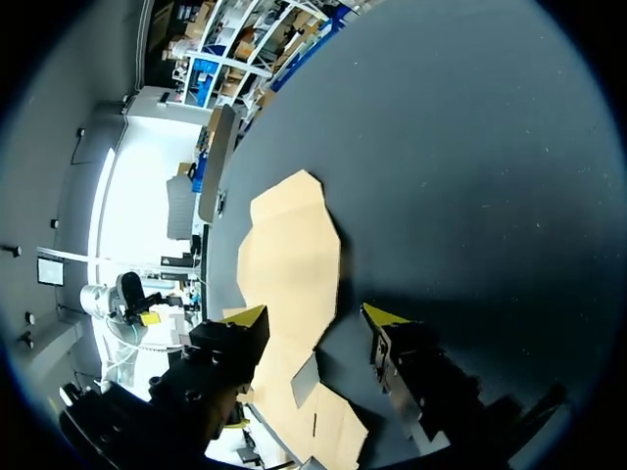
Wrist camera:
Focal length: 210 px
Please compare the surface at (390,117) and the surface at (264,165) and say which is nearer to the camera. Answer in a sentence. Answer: Between the surface at (390,117) and the surface at (264,165), the one more in the foreground is the surface at (390,117).
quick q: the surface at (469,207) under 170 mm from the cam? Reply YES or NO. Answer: YES
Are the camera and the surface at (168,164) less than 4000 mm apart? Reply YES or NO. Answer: YES
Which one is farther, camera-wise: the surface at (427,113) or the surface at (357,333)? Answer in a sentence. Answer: Of the surface at (427,113) and the surface at (357,333), the one sitting further away is the surface at (357,333).
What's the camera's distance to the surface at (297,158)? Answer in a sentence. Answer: The distance between the camera and the surface at (297,158) comes out to 246 mm.
